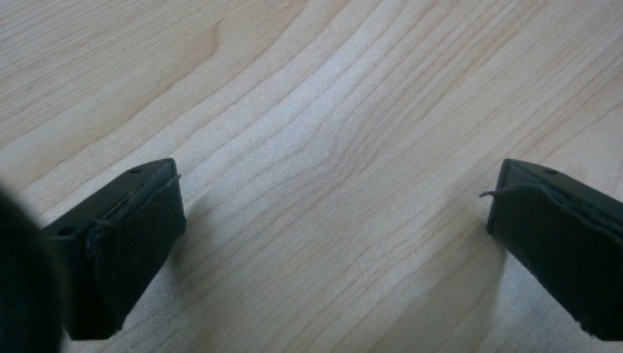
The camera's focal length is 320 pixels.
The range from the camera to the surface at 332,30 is 0.128 meters.
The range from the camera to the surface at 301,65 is 0.121 meters.
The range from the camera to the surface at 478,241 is 0.095 meters.
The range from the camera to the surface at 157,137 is 0.109 meters.
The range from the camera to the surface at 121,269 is 0.061 meters.
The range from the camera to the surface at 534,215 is 0.072 meters.
